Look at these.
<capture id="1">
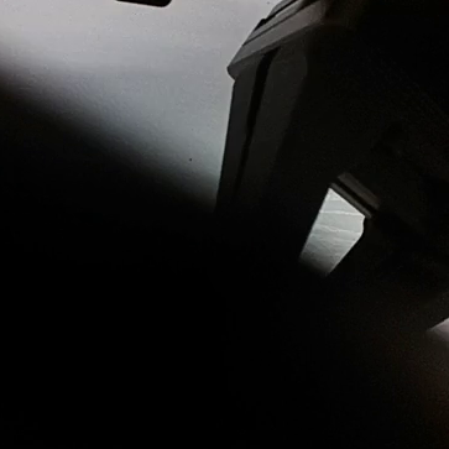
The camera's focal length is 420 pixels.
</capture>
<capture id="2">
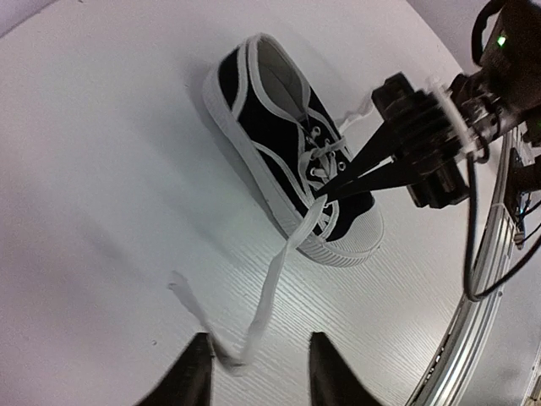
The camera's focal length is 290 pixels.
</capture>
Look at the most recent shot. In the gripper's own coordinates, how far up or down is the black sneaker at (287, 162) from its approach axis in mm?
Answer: Up by 12 mm
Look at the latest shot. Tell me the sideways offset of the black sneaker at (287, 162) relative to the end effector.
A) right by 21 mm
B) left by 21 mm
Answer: A
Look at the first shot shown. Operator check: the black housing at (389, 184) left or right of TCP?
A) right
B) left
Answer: A
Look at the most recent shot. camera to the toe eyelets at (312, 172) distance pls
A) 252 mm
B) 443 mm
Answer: A
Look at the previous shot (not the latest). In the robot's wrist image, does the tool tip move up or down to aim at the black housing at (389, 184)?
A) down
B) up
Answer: B
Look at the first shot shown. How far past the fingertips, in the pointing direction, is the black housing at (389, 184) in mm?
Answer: 5 mm
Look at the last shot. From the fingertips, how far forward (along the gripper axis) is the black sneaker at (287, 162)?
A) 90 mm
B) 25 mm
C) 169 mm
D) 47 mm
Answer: C
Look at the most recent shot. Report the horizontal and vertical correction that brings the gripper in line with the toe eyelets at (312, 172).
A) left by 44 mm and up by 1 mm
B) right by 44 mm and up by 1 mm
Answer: B
